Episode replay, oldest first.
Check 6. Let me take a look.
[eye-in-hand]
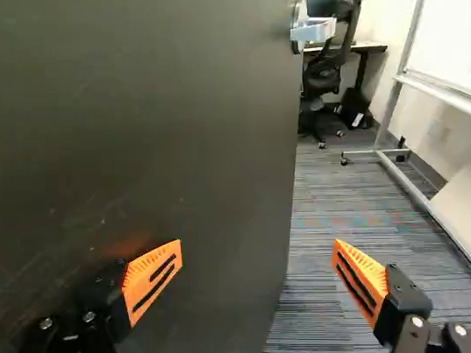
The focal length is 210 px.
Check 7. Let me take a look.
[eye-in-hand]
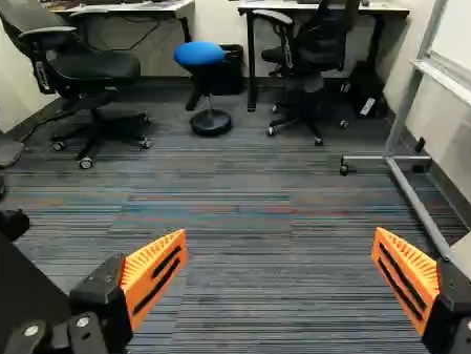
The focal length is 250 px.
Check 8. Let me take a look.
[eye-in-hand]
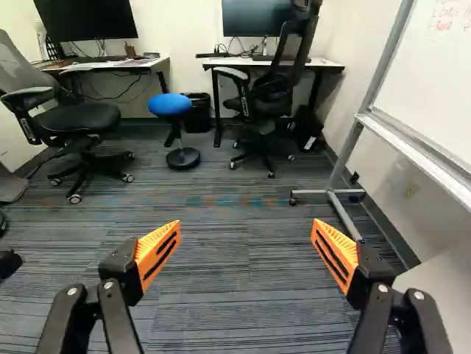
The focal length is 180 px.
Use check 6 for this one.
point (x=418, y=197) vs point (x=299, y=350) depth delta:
19 inches
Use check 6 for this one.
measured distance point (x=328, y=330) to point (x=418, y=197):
39 inches
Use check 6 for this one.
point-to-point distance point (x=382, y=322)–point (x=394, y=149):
81 inches
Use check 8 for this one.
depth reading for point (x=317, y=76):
74 inches
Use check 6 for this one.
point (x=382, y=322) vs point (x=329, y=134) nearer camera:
Point (x=382, y=322)
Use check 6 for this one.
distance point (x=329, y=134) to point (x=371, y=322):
97 inches
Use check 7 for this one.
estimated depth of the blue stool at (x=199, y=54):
62 inches
